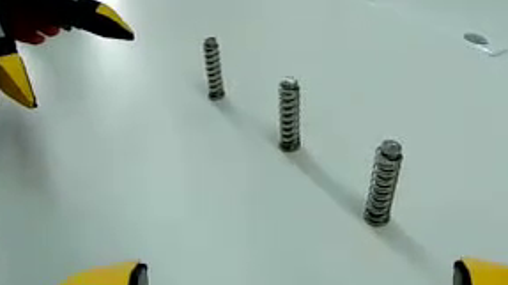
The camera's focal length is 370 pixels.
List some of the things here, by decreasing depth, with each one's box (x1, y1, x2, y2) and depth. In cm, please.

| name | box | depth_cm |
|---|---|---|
| metal spring | [204, 37, 225, 99] | 32.0 |
| metal spring | [280, 78, 301, 152] | 25.5 |
| metal spring | [365, 140, 402, 227] | 19.5 |

